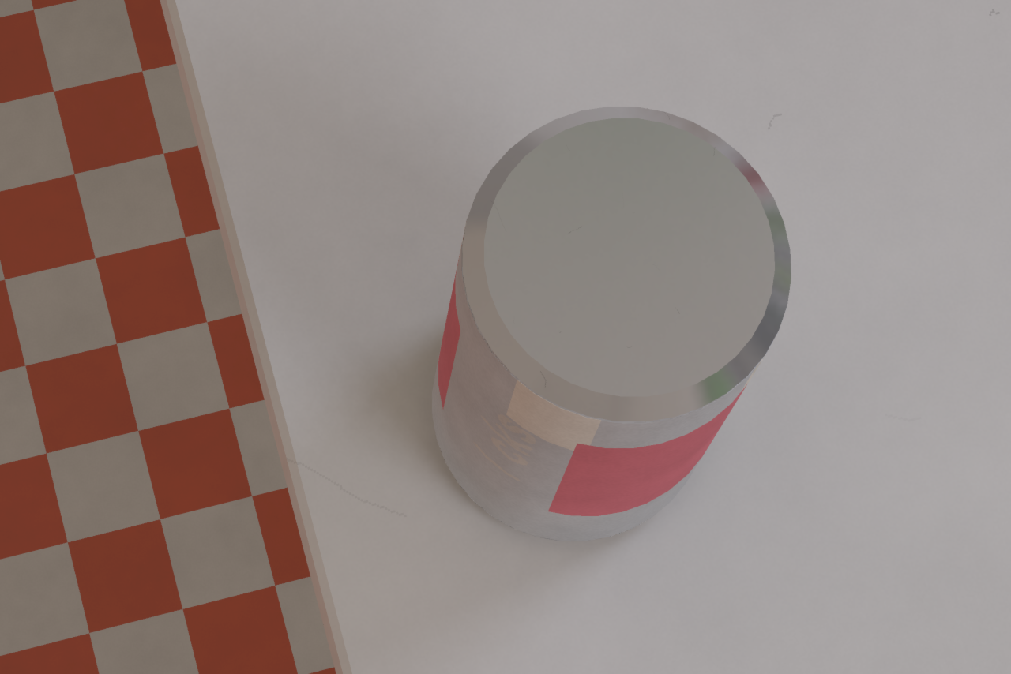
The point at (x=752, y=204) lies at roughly 55 cm from the camera.
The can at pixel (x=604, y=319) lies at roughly 54 cm from the camera.
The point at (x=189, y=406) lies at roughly 153 cm from the camera.
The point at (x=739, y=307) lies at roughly 55 cm from the camera.
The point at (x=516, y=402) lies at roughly 56 cm from the camera.
